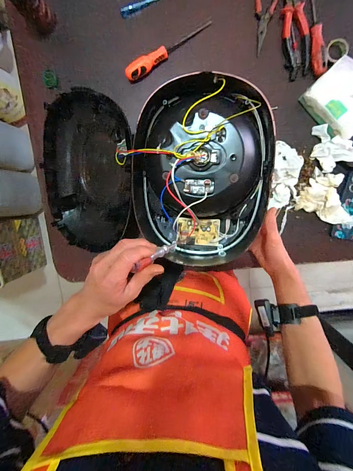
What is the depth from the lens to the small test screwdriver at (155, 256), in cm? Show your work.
Edge pixels: (131, 270), (176, 243)
Actual size parallel to the image plane ≈ 8.1 cm
Size in the image = √((176 − 131)² + (270 − 243)²) = 52 px
Focal length ≈ 230 px
Distance = focal length × actual size / size in the image = 230 × 8.1 / 52 = 35.8 cm
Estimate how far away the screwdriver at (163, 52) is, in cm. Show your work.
Edge pixels: (129, 81), (210, 20)
Actual size parallel to the image plane ≈ 23.9 cm
Size in the image = √((210 − 129)² + (81 − 20)²) = 101 px
Distance = focal length × actual size / size in the image = 230 × 23.9 / 101 = 54.4 cm
